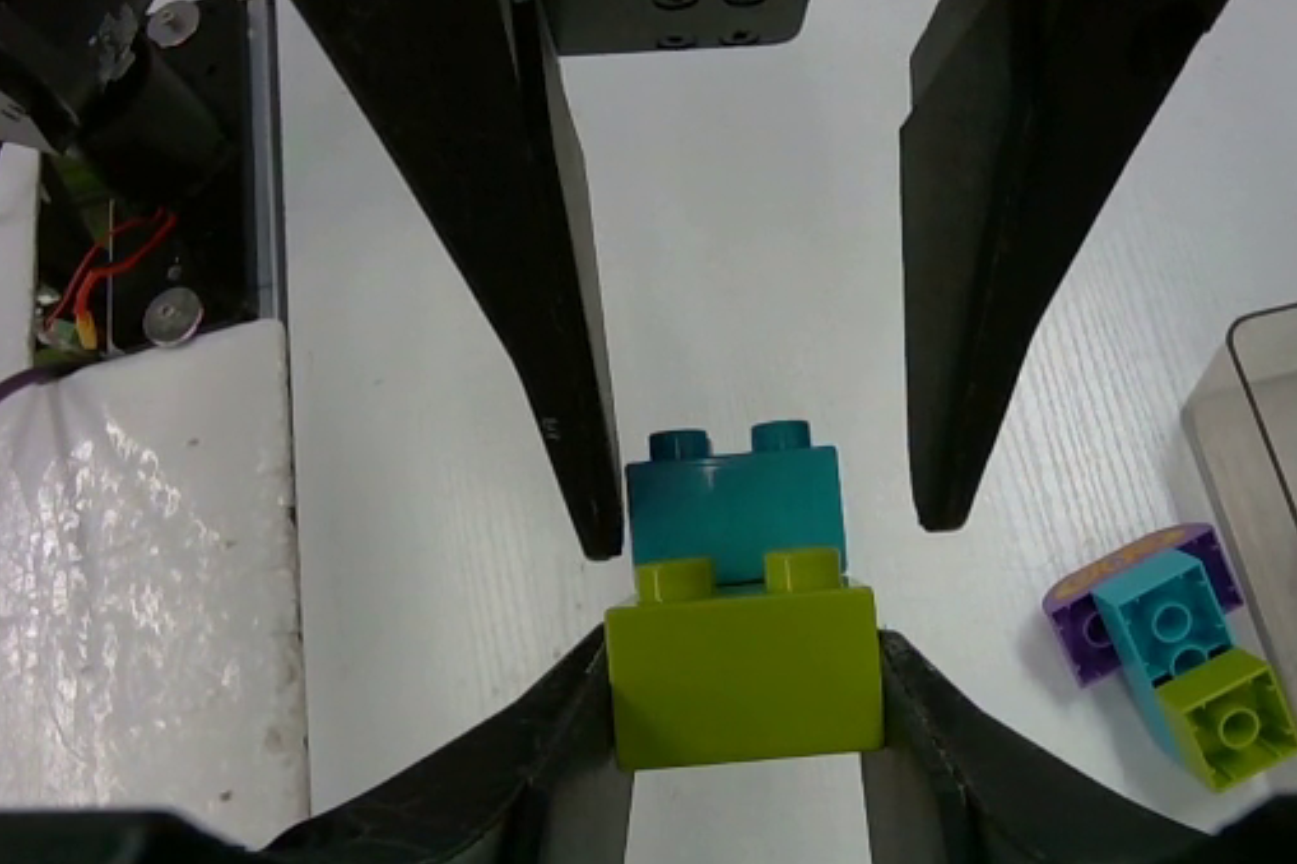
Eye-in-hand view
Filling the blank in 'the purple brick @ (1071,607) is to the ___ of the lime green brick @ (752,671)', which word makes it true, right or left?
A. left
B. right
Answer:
B. right
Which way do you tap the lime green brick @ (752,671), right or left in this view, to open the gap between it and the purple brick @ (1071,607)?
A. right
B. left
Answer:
B. left
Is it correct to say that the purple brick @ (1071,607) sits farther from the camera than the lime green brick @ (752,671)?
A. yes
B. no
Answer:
A. yes
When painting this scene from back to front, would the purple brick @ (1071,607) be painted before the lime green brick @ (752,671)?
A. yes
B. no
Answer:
A. yes
